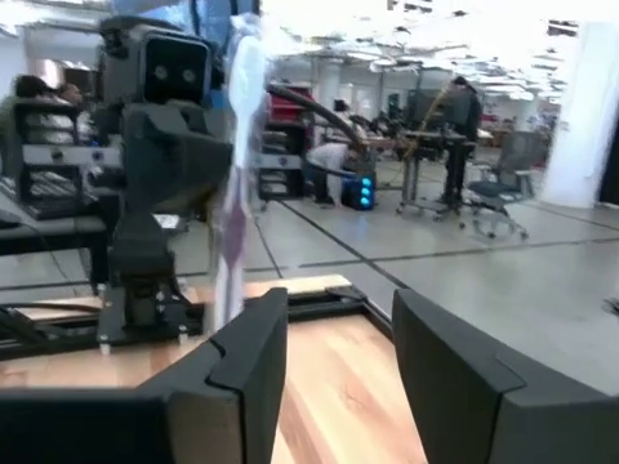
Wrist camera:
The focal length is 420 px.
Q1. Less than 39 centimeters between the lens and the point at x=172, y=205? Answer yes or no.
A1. yes

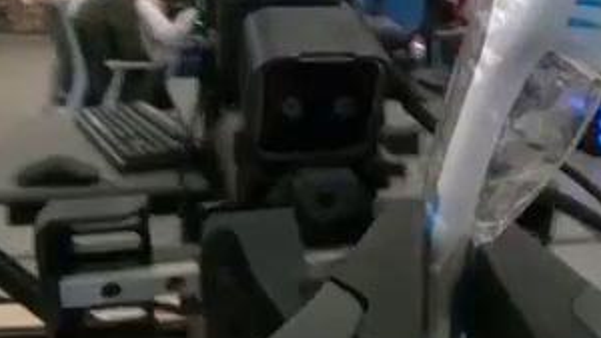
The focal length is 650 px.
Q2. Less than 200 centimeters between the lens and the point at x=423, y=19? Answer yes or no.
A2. yes

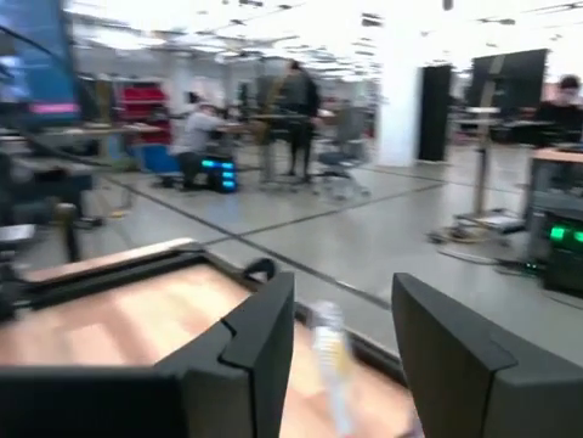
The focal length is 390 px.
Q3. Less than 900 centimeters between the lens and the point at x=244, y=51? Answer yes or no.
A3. yes

